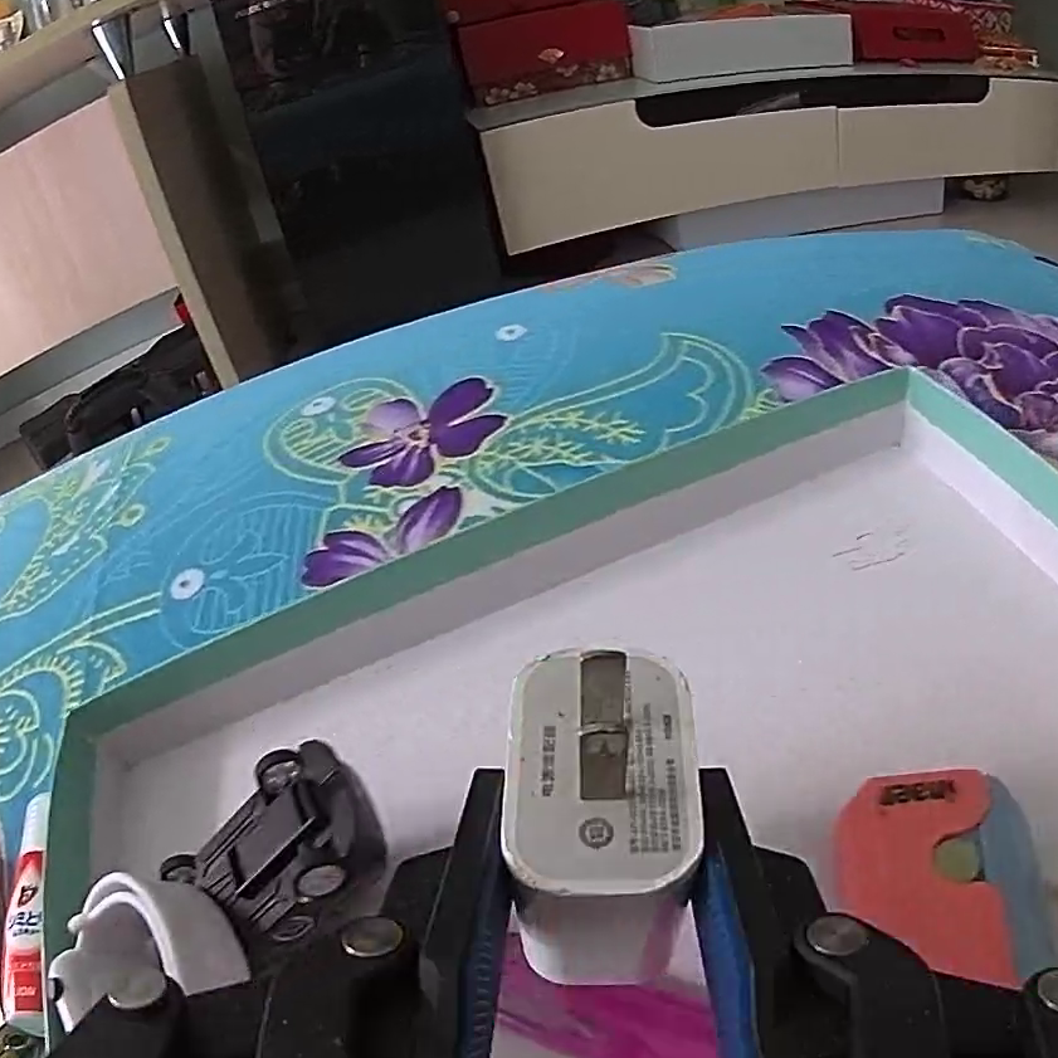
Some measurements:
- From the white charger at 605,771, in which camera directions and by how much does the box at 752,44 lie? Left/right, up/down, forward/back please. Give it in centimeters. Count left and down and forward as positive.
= -28.4, -99.8, 98.2
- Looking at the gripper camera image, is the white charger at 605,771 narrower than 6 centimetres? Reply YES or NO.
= YES.
